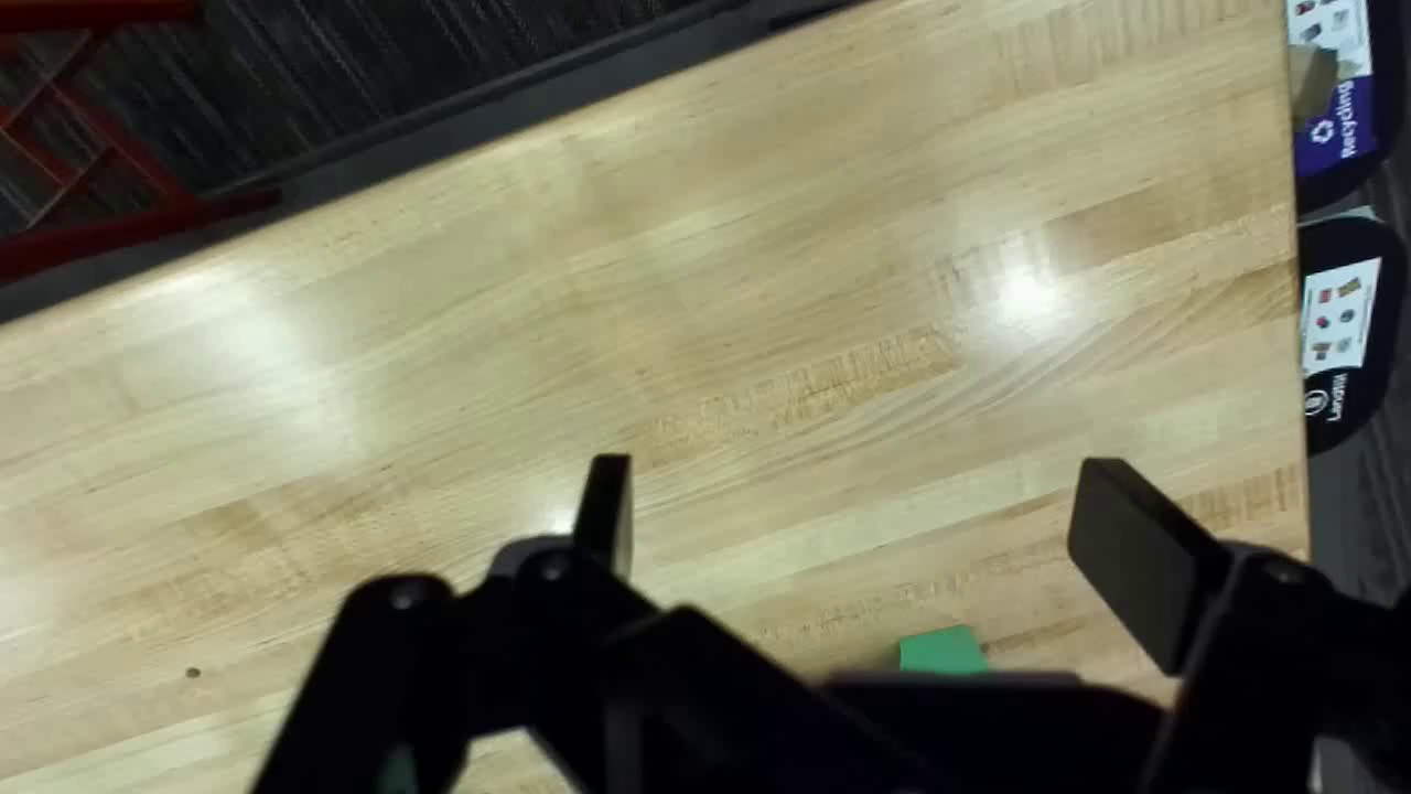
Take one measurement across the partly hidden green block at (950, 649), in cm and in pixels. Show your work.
Physical span: about 4.0 cm
Opposite edges: (898, 649), (982, 649)
Span in pixels = 982 - 898 = 84 px
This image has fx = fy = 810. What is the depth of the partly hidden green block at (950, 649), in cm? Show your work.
Distance from the camera = focal length * physical span / span in pixels = 810 * 4.0 / 84 = 38.6 cm
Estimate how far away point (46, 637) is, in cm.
38.9
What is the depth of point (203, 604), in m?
0.386
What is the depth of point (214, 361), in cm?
33.9
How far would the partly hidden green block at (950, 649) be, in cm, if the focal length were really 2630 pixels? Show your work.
Distance from the camera = focal length * physical span / span in pixels = 2630 * 4.0 / 84 = 125.2 cm
